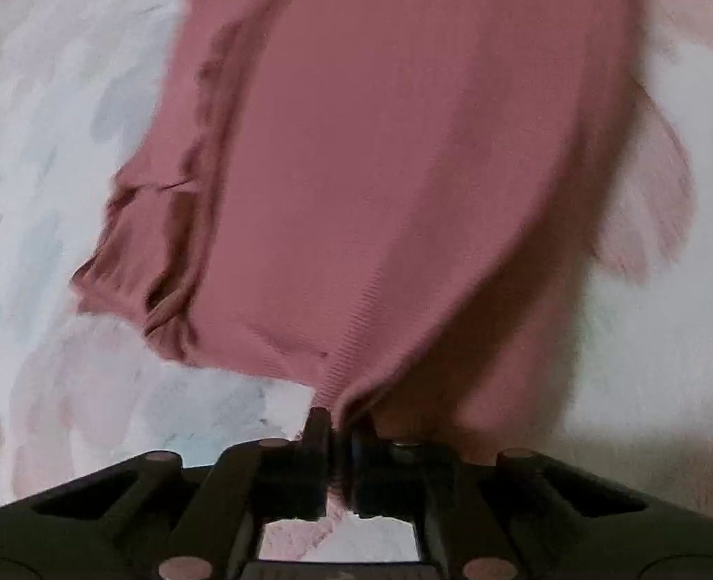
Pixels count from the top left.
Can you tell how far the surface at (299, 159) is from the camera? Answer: Around 23.5 centimetres
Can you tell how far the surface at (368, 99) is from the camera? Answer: Around 21.8 centimetres
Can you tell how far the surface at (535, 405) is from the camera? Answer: Around 15.6 centimetres
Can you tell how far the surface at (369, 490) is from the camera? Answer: Around 10.3 centimetres
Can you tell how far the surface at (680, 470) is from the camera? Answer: Around 12.4 centimetres
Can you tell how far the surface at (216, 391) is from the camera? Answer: Around 25.2 centimetres
